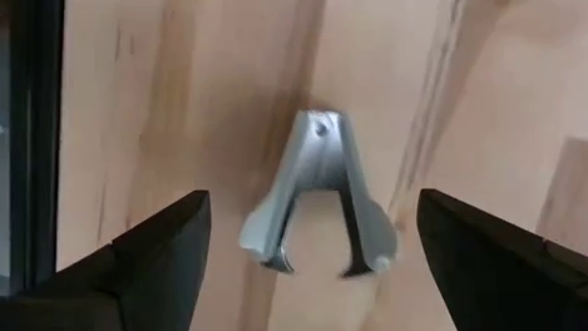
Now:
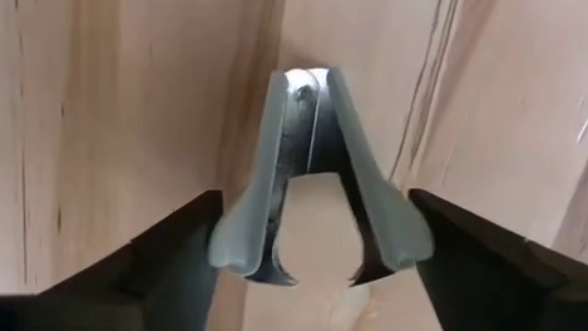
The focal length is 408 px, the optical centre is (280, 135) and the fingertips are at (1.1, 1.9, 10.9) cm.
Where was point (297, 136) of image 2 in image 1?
[312, 160]
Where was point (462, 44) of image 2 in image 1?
[446, 101]
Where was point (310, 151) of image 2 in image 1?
[320, 172]
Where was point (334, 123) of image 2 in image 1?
[339, 154]
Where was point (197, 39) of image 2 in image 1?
[248, 88]
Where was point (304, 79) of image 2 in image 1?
[321, 119]
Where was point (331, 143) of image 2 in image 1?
[336, 169]
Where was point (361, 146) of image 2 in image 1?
[357, 173]
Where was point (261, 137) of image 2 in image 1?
[284, 158]
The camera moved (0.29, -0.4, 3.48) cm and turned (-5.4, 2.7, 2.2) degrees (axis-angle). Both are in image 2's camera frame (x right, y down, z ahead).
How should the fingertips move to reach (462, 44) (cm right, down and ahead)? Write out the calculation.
Same point in image 1: (446, 101)
Lens distortion: small
With the camera's turn undone = (446, 101) rotated by (5.4, -2.7, -2.2) degrees = (424, 57)
Parallax in x = 424 - 462 = -38 px
Pixels from centre = 424 - 280 = 144 px
Depth = (focal length * move right - pixels from centre * move ahead) / parallax = (408 * 0.29 - 144 * 3.48) / (-38) = (118.32 - 501.12) / (-38) = -382.8 / (-38) = 10.1 cm
Right of the camera = (x - centre x) * depth / focal length = (462 - 280) * 10.1 / 408 = 4.5 cm
Down from the camera = (y - centre y) * depth / focal length = (44 - 135) * 10.1 / 408 = -2.3 cm
From the fingertips = (right, down, depth) - fingertips = (4.5, -2.3, 10.1) - (1.1, 1.9, 10.9) = (3.4, -4.2, -0.8) cm
Would the fingertips close on that exact spot? no
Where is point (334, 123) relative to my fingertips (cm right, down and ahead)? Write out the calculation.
Same point in image 1: (339, 154)
Lens distortion: small, but there's too little parallax to triangulate reliably
Depth: about 9.6 cm
Right of the camera = (x - centre x) * depth / focal length = (334 - 280) * 9.6 / 408 = 1.3 cm
Down from the camera = (y - centre y) * depth / focal length = (123 - 135) * 9.6 / 408 = -0.3 cm
From the fingertips = (right, down, depth) - fingertips = (1.3, -0.3, 9.6) - (1.1, 1.9, 10.9) = (0.2, -2.2, -1.3) cm
Would the fingertips close on that exact spot? no
